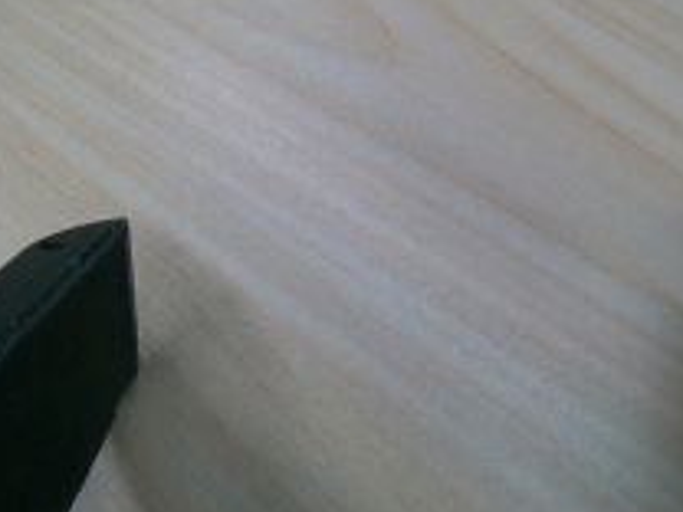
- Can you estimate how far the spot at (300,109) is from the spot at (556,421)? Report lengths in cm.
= 6.4
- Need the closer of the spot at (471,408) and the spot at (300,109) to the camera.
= spot at (471,408)
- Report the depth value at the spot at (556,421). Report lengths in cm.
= 9.8
